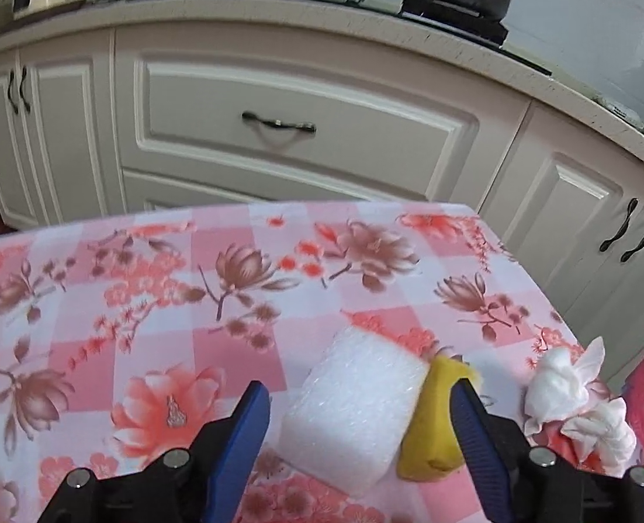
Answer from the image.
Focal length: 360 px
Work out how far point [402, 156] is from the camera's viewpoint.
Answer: The depth is 55.8 cm.
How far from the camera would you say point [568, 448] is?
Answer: The camera is 19.8 cm from point [568, 448].
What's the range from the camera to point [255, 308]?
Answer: Close to 26.1 cm.
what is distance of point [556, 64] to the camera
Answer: About 78.9 cm.
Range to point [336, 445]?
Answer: Roughly 14.7 cm.
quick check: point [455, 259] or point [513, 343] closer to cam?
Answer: Going with point [513, 343].
